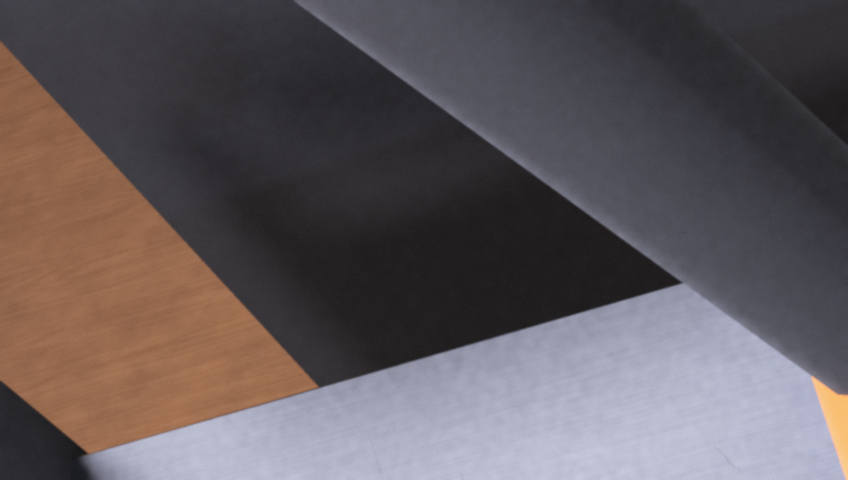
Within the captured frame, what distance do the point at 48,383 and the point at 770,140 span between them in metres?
1.758

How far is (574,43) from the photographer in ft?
1.386

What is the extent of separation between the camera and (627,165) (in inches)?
17.87

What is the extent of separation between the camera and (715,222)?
1.571 feet

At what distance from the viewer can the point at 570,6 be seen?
417 millimetres

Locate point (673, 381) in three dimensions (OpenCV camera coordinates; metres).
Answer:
(0.112, 0.064, 0.830)

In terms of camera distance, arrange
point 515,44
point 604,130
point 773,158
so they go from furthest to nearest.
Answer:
point 773,158 → point 604,130 → point 515,44

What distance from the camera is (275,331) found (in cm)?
131.0

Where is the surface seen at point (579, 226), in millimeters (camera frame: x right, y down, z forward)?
(104, -9, 1236)

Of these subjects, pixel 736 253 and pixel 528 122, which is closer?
pixel 528 122

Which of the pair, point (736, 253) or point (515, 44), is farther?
point (736, 253)

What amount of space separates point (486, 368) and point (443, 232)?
1.192ft

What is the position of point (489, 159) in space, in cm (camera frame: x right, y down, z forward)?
(4.2, -5.1, 117.0)

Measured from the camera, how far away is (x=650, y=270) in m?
1.285

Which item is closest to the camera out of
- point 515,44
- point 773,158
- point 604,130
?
point 515,44

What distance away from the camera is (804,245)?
1.631 feet

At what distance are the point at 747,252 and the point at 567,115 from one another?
83 mm

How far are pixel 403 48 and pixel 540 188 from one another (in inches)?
31.10

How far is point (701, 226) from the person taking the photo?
1.569 ft

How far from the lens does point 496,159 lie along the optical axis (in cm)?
117.1

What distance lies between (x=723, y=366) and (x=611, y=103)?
1.334 ft

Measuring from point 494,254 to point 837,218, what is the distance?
75.7cm

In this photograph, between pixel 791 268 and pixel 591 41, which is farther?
pixel 791 268
